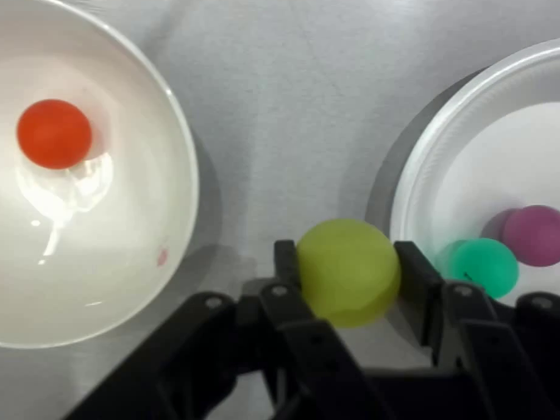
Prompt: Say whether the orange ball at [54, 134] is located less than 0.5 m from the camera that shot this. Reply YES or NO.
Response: YES

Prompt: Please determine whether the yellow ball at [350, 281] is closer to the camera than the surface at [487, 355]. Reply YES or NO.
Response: NO

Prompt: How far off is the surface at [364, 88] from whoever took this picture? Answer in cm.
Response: 29.1

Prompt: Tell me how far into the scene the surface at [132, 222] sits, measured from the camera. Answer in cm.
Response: 28.1

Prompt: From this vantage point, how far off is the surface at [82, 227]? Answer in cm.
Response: 28.1

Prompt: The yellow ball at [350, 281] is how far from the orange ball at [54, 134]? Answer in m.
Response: 0.186

